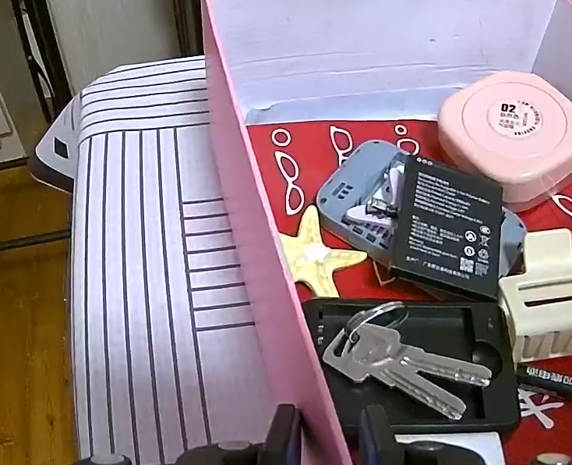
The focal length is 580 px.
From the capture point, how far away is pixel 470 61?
1.048 feet

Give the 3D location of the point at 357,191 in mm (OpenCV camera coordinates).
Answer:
(34, -20, 282)

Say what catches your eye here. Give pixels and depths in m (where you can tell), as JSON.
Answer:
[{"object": "pink box", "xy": [274, 269]}, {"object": "cream hair clip", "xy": [563, 301], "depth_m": 0.235}, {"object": "black battery", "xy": [446, 236], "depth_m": 0.252}, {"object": "AA battery", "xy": [563, 384], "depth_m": 0.220}, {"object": "yellow starfish", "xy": [317, 254], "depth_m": 0.268}, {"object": "black tray", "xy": [481, 417], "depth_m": 0.207}]

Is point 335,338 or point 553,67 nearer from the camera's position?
point 335,338

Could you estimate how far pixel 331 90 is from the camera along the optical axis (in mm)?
316

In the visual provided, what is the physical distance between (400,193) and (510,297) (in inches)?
2.78

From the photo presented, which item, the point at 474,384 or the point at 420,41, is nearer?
the point at 474,384

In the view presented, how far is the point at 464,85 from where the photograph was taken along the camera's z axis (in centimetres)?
33.2

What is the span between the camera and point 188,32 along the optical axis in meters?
0.829

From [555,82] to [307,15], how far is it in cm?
15.7

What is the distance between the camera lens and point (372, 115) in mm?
326

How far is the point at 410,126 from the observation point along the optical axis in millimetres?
325

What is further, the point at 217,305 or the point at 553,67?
the point at 553,67

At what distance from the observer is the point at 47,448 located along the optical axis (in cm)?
87.1

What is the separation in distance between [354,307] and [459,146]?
0.106 m

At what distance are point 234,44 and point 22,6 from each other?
1.073 m

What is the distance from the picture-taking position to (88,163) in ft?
1.070

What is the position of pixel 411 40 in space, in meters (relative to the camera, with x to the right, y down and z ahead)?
(0.066, -0.105, 0.301)
